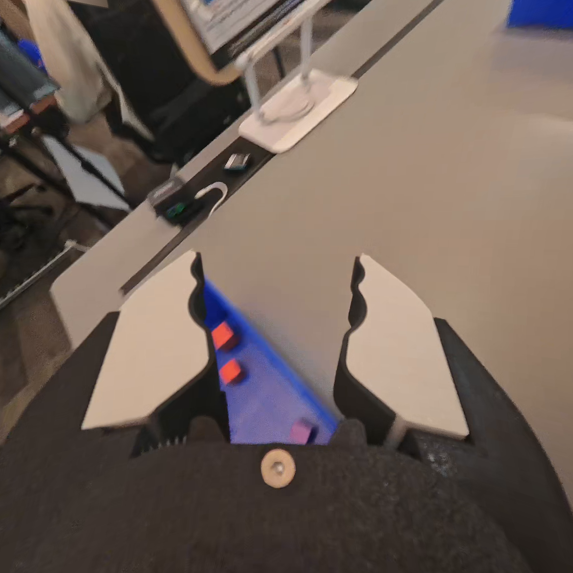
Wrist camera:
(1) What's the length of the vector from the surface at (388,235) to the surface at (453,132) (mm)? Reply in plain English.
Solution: The real-world distance between the surface at (388,235) and the surface at (453,132) is approximately 215 millimetres.
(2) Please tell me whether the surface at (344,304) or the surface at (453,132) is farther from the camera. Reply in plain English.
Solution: As for the surface at (344,304) and the surface at (453,132), the farther away is the surface at (453,132).
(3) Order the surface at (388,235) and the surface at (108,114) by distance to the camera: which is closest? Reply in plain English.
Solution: When the surface at (388,235) and the surface at (108,114) are compared by distance to the camera, the closer is the surface at (388,235).
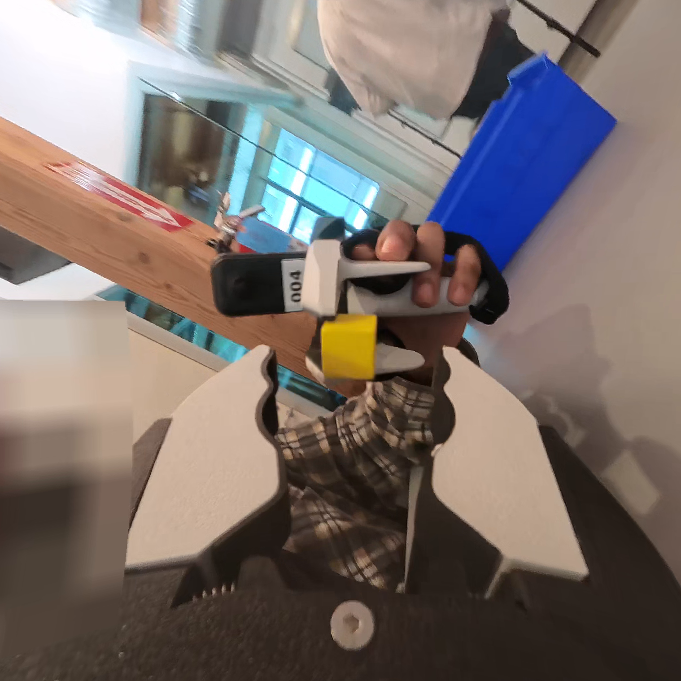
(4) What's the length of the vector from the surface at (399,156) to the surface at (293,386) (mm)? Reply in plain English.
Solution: The real-world distance between the surface at (399,156) and the surface at (293,386) is approximately 3232 millimetres.
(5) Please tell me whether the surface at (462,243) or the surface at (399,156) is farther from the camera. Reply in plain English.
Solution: As for the surface at (462,243) and the surface at (399,156), the farther away is the surface at (399,156).
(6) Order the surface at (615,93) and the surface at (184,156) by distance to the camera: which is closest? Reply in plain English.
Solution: When the surface at (615,93) and the surface at (184,156) are compared by distance to the camera, the closer is the surface at (615,93).
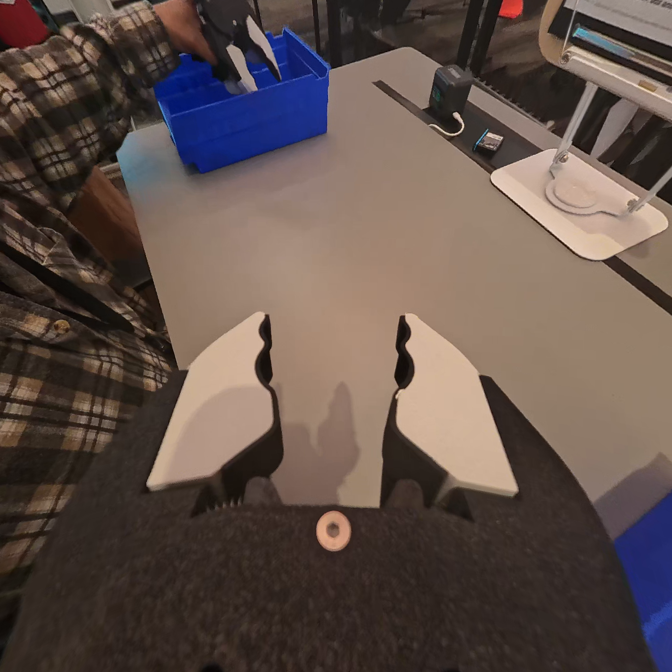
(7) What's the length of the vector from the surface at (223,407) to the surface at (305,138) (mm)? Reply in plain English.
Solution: The real-world distance between the surface at (223,407) and the surface at (305,138) is approximately 638 millimetres.
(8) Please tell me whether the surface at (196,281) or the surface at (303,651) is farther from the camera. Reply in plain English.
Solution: As for the surface at (196,281) and the surface at (303,651), the farther away is the surface at (196,281).
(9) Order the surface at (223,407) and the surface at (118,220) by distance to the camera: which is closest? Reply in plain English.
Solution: When the surface at (223,407) and the surface at (118,220) are compared by distance to the camera, the closer is the surface at (223,407).
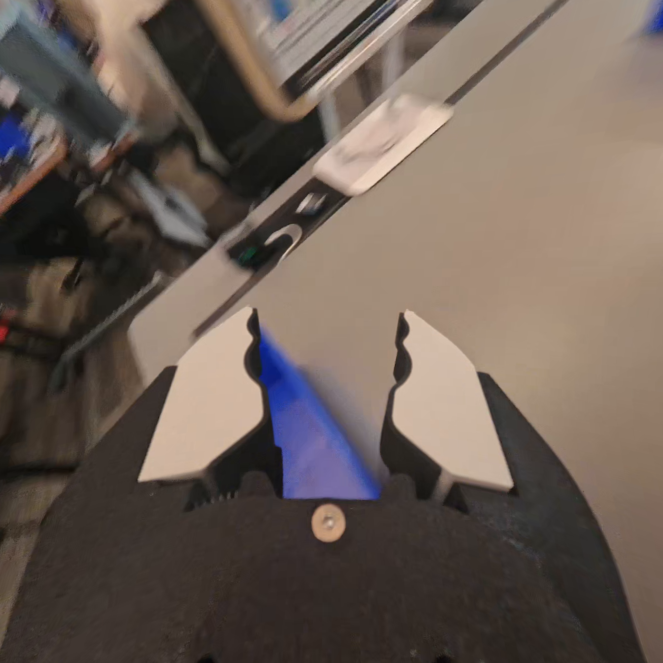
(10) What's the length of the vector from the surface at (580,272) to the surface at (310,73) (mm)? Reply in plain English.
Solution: The real-world distance between the surface at (580,272) and the surface at (310,73) is approximately 412 millimetres.
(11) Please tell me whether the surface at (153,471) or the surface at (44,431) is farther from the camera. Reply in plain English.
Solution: As for the surface at (153,471) and the surface at (44,431), the farther away is the surface at (44,431).
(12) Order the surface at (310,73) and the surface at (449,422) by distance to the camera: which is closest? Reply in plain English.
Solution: When the surface at (310,73) and the surface at (449,422) are compared by distance to the camera, the closer is the surface at (449,422).
